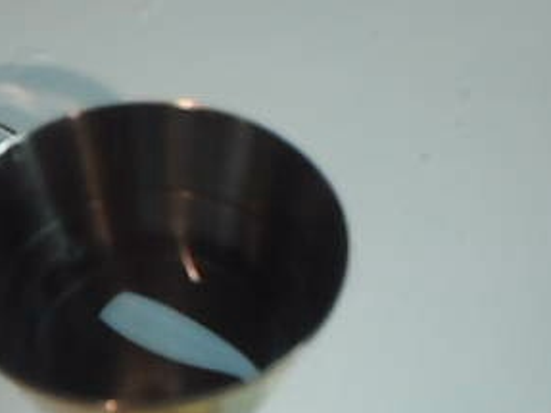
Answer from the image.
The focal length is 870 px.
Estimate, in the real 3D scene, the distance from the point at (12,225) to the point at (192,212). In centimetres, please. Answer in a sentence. In the real scene, the point at (12,225) and the point at (192,212) are separated by 2.3 centimeters, point to point.
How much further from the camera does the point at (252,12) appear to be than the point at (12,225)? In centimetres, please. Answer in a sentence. Depth-wise, the point at (252,12) exceeds the point at (12,225) by 23.0 centimeters.
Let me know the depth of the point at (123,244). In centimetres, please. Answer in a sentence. Along the camera's viewing axis, the point at (123,244) is 11.5 centimeters out.
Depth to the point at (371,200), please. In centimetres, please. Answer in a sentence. The range from the camera to the point at (371,200) is 26.8 centimeters.
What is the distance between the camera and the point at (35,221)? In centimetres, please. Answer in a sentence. In camera coordinates, the point at (35,221) has a depth of 10.5 centimeters.
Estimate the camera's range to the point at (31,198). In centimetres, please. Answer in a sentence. The point at (31,198) sits 10.4 centimeters from the camera.
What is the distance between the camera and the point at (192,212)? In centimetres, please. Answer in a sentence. From where the picture was taken, the point at (192,212) is about 11.3 centimeters away.
